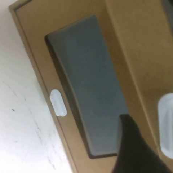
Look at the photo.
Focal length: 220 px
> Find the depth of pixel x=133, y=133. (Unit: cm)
9.2
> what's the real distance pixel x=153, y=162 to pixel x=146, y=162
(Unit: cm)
0.2
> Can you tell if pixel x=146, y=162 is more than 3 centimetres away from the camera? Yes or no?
yes
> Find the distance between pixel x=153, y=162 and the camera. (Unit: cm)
7.1
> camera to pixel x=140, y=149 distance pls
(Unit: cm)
8.0
